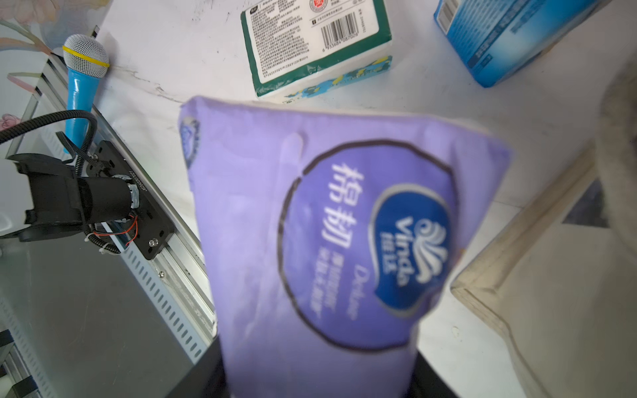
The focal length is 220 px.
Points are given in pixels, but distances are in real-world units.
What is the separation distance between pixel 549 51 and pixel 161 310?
559 mm

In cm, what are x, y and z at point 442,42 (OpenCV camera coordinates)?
(13.4, -14.2, 22.8)

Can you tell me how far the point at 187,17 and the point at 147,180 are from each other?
0.232 meters

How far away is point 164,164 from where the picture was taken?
340 millimetres

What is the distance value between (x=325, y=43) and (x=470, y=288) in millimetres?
265

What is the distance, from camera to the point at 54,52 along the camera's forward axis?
16.42 inches

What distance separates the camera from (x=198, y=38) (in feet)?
1.030

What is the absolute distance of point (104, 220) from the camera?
0.317 metres

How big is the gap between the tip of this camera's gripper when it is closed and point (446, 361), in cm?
23.2

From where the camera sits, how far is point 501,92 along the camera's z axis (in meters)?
0.214

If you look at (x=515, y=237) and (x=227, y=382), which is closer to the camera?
(x=227, y=382)

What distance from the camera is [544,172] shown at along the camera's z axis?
0.679 ft

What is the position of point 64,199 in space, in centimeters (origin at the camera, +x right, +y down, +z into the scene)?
(-28.1, 1.0, 25.3)

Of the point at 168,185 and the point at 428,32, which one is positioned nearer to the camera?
the point at 428,32

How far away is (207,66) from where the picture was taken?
0.311 m

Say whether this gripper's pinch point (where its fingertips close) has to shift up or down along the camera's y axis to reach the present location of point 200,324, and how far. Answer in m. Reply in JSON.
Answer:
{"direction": "down", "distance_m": 0.133}

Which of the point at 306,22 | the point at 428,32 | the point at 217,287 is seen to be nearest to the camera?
the point at 217,287

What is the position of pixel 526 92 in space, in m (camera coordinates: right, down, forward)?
(0.202, -0.086, 0.208)

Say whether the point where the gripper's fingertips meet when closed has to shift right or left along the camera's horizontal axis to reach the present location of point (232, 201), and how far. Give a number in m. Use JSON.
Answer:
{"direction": "left", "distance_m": 0.021}

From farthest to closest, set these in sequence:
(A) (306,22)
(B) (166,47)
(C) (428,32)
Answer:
(B) (166,47) > (C) (428,32) > (A) (306,22)

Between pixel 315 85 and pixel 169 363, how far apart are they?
434mm

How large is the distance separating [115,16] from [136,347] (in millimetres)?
506

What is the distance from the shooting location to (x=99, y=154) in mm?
366

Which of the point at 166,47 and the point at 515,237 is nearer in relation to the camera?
the point at 515,237

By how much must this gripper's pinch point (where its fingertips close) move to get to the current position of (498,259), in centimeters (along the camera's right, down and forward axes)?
(18.3, 1.2, 12.3)

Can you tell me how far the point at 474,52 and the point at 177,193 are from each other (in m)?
0.390

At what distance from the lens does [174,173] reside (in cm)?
33.5
